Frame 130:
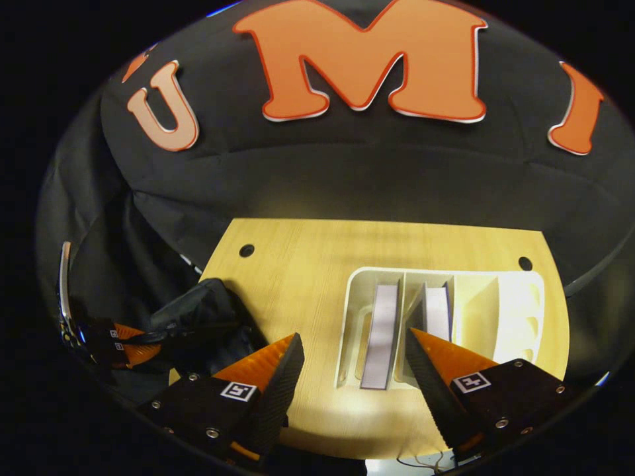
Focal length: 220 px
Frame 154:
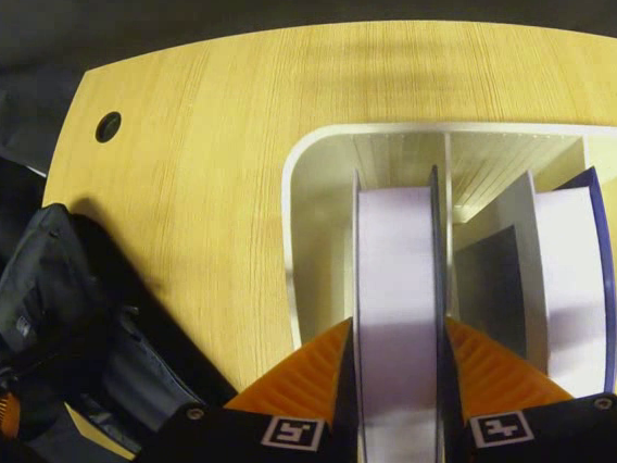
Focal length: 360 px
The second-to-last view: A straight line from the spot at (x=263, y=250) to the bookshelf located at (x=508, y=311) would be 65.7 cm long.
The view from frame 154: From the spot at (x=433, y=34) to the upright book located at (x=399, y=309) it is 41.8 cm.
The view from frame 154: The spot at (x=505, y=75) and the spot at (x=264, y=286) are 40.3 cm apart.
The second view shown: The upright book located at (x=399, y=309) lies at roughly 12.6 cm from the camera.
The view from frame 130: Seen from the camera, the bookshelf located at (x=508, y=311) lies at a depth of 23.0 cm.
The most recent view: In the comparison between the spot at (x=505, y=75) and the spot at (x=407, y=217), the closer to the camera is the spot at (x=407, y=217).
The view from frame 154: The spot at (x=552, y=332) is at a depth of 9.2 cm.
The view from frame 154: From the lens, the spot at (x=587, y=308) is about 9.0 cm away.
